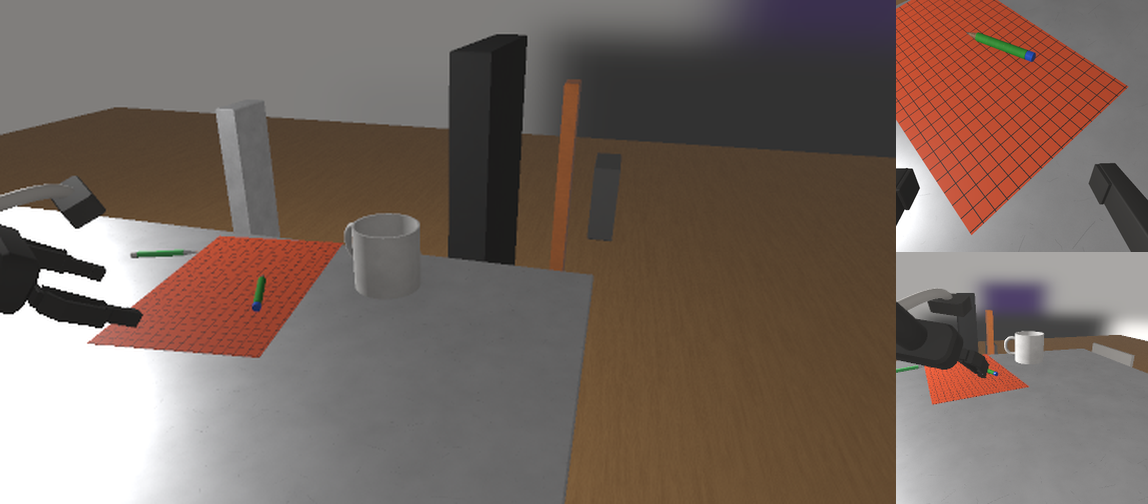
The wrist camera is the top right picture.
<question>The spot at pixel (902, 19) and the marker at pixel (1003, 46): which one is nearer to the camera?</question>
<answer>marker at pixel (1003, 46)</answer>
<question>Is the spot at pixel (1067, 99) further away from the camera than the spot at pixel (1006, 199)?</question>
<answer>yes</answer>
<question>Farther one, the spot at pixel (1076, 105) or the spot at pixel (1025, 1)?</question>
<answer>spot at pixel (1025, 1)</answer>
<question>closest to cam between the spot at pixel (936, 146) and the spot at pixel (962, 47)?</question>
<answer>spot at pixel (936, 146)</answer>
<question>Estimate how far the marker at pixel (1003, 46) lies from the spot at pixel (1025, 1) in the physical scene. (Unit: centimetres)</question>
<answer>10.1</answer>
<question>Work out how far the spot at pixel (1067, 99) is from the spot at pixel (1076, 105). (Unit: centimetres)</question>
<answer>1.2</answer>
